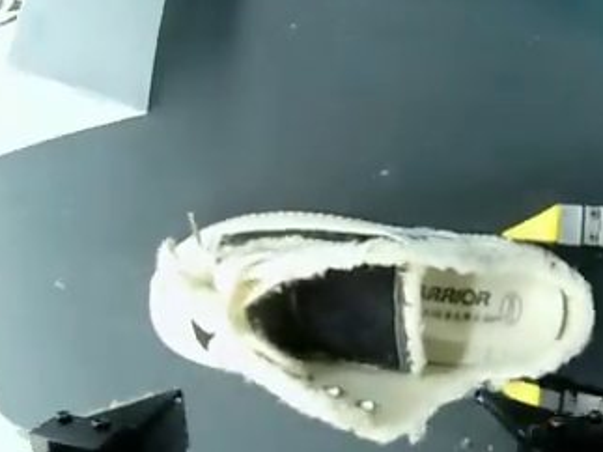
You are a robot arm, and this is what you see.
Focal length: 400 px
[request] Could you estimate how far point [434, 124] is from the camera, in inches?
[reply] roughly 9.2in
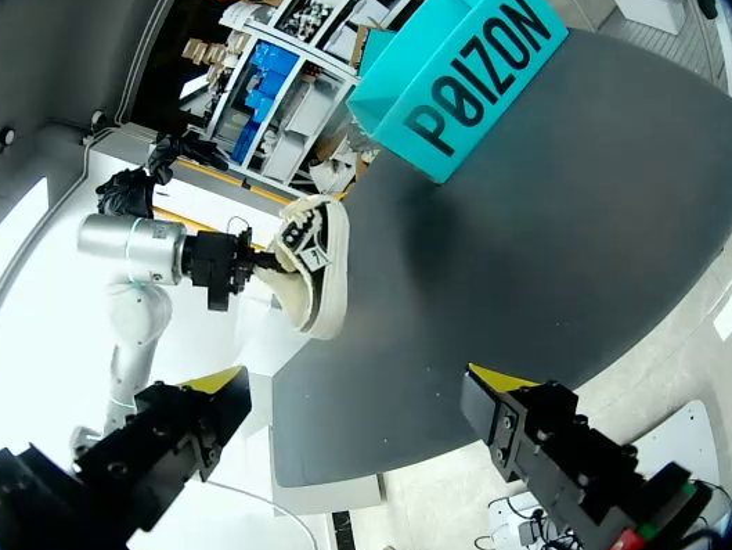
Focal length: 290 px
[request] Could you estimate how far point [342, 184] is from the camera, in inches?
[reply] roughly 104.6in
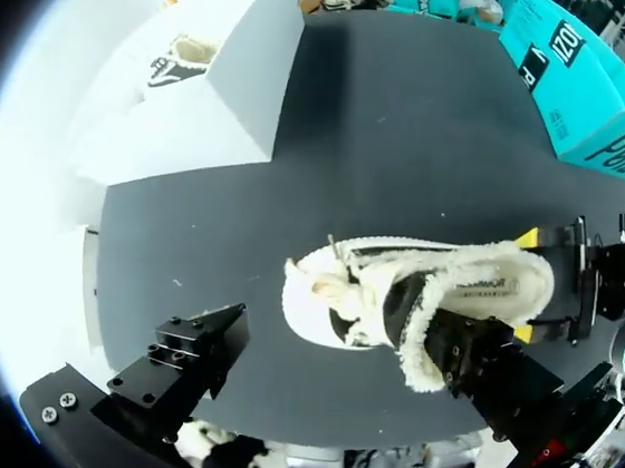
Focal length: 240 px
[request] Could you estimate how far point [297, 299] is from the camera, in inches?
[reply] roughly 7.2in
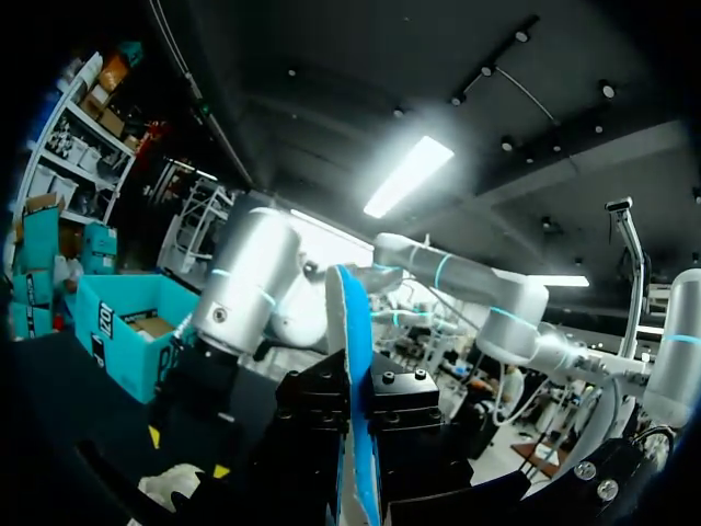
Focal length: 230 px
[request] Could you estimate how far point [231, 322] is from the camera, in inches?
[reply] roughly 8.9in
